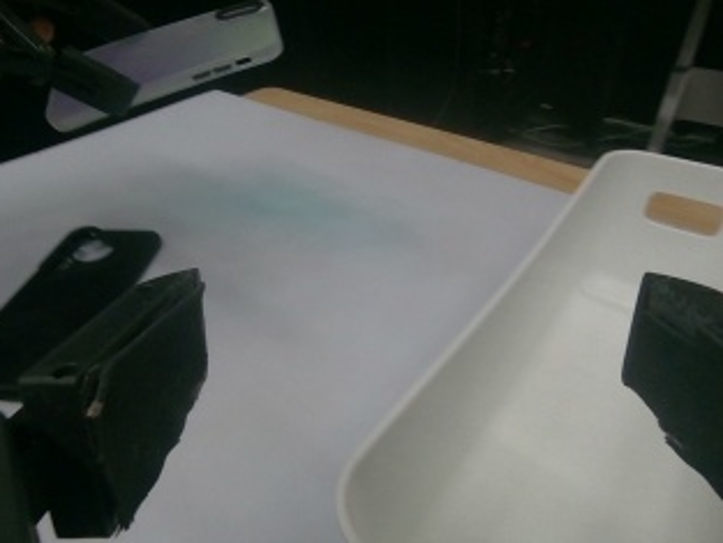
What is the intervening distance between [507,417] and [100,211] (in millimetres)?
391

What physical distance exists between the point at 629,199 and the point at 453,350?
0.655ft

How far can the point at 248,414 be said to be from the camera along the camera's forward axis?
0.274 meters

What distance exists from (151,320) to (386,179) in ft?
1.366

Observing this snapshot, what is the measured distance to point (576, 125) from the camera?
180.1cm

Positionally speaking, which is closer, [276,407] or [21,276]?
[276,407]

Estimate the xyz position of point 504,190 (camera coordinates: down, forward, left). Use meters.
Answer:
(-0.073, 0.454, -0.130)

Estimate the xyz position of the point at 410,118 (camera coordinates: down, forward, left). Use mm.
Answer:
(-511, 1677, -163)

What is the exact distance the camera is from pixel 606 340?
0.984ft

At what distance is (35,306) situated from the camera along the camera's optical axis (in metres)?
0.337

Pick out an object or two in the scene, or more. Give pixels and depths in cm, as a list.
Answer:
- held case (174, 51): 30.1 cm
- black case (49, 310): 33.3 cm
- tray (523, 280): 21.4 cm

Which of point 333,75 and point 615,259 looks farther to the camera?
point 333,75

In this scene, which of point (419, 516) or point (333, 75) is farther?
point (333, 75)

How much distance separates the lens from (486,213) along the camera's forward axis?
1.394 feet

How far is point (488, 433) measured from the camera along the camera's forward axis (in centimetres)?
25.3

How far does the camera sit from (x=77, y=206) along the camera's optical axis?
46.5 centimetres

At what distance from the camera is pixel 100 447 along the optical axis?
64mm
